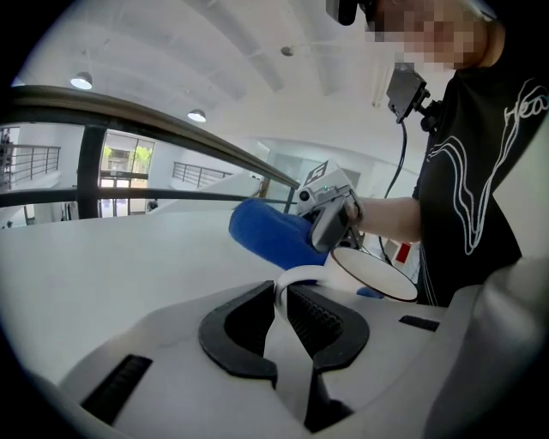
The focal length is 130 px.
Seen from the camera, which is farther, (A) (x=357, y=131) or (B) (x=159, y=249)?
(A) (x=357, y=131)

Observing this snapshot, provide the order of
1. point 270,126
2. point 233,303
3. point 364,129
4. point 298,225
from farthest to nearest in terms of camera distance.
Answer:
1. point 270,126
2. point 364,129
3. point 298,225
4. point 233,303

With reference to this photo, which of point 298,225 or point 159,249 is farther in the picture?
point 159,249

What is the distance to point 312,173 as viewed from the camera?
23.9 centimetres

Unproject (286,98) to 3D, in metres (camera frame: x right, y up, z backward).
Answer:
(0.265, 3.509, -2.959)

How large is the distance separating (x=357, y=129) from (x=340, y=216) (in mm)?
3677

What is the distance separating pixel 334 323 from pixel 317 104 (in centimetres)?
422.5

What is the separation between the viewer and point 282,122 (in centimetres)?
315.2

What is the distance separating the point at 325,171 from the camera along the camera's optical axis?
199mm

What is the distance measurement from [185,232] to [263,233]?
24.0 centimetres

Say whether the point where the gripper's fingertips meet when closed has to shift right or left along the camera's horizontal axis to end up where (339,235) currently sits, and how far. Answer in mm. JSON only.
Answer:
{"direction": "right", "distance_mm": 60}

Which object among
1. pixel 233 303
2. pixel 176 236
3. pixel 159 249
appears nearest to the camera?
pixel 233 303

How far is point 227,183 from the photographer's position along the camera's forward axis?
244.2 centimetres

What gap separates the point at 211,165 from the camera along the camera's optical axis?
462.6 cm

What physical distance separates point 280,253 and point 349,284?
62 millimetres

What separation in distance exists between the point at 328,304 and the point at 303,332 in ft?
0.12

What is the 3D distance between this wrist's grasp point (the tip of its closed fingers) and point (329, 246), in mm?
53

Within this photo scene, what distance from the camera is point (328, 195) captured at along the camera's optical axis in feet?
0.61

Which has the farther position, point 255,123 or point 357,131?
point 255,123

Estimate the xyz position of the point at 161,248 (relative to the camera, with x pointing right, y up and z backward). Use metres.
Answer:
(-0.196, -0.050, -0.173)

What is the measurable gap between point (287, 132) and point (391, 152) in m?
2.68

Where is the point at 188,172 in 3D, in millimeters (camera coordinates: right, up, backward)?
(-3962, 2030, -4901)

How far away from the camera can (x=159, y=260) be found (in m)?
0.15

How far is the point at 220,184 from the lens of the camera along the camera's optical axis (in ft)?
7.49

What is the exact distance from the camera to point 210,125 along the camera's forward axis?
4.07 m

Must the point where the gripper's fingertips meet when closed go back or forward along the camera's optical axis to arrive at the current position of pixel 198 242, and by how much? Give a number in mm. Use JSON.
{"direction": "forward", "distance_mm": 124}

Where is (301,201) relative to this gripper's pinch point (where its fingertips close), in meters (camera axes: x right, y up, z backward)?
(0.032, 0.081, -0.104)
